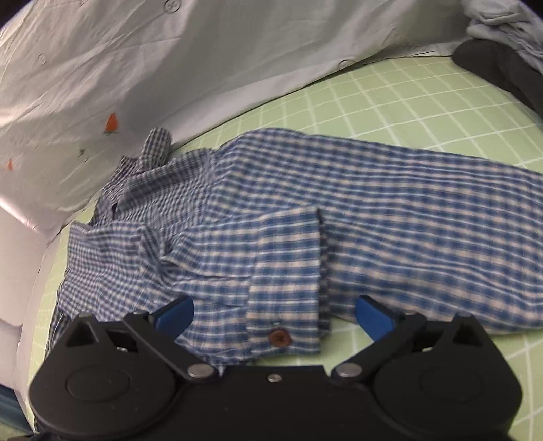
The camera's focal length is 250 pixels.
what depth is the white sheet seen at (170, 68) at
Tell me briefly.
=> Around 31.4 centimeters.
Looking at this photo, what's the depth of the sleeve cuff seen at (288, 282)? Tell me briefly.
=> I'd say 15.6 centimeters.
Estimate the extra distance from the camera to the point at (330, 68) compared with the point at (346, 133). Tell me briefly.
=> It's 7.8 centimeters deeper.
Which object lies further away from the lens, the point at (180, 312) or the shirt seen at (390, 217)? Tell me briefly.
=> The shirt seen at (390, 217) lies farther out.
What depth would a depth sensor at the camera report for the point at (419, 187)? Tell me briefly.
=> It's 16.5 centimeters away.
